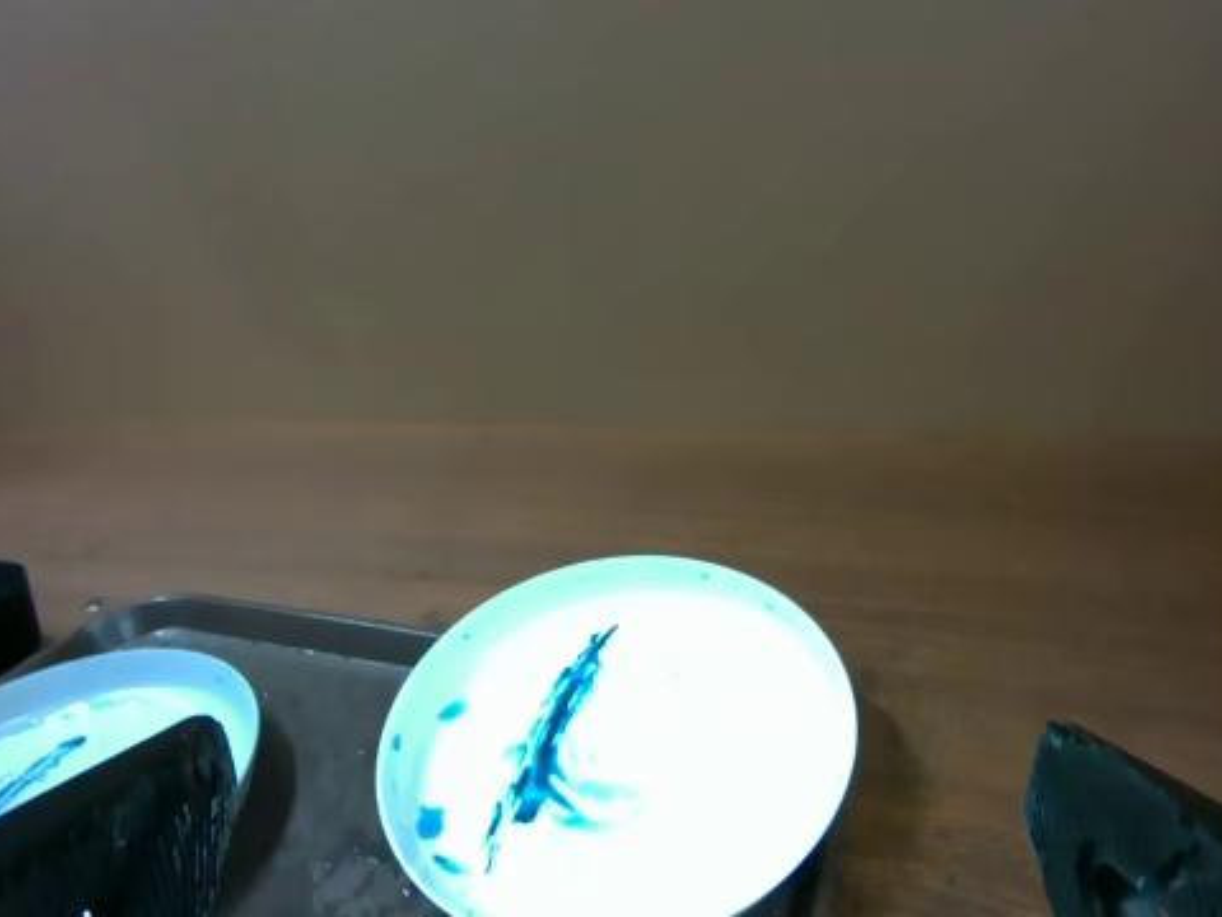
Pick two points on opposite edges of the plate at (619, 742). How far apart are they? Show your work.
Physical size ~ 18.2 cm
Opposite edges: (385, 736), (856, 736)
Apparent size = 856 - 385 = 471 px
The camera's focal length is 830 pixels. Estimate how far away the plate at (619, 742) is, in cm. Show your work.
Depth = focal length * physical size / apparent size = 830 * 18.2 / 471 = 32.1 cm
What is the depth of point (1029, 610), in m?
0.407
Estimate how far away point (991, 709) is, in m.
0.348
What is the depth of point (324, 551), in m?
0.527
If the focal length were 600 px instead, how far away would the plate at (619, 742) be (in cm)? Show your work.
Depth = focal length * physical size / apparent size = 600 * 18.2 / 471 = 23.2 cm
